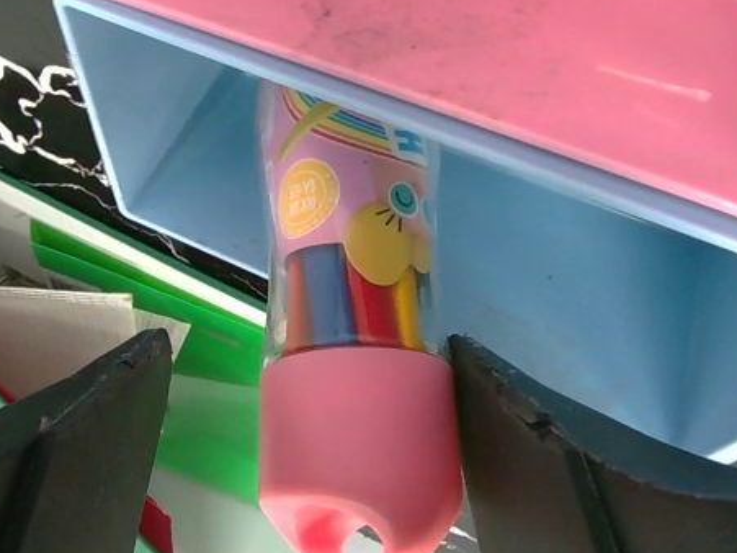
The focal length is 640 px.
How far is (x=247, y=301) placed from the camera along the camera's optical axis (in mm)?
331

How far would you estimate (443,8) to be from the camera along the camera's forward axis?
129 millimetres

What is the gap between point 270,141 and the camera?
0.139 meters

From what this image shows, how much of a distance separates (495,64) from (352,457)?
77mm

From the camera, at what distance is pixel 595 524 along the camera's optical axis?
70mm

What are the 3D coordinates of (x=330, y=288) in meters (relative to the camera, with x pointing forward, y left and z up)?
(0.122, 0.007, -0.002)

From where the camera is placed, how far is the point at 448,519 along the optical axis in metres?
0.118

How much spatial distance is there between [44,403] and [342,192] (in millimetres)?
67

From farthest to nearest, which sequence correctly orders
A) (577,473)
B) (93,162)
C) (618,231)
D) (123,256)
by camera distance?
(123,256)
(93,162)
(618,231)
(577,473)

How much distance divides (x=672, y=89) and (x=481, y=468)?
0.079 meters

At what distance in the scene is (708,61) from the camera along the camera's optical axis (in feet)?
0.423

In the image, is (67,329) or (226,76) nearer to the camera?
(226,76)

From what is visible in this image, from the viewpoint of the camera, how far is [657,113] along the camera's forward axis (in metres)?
0.118

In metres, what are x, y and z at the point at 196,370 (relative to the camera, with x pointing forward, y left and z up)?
(0.412, 0.113, -0.062)

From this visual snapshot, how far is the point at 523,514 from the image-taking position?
92 mm

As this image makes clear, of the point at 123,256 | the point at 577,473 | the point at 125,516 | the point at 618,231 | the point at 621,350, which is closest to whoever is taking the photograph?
the point at 577,473

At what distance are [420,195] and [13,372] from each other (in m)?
0.327

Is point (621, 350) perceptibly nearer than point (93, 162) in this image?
Yes

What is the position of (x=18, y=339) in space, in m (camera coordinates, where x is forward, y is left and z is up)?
(0.347, 0.199, -0.036)

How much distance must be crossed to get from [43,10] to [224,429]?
0.330m

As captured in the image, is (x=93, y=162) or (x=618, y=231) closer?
(x=618, y=231)

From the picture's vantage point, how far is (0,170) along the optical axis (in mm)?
340

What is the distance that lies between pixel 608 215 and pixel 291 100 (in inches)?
4.47
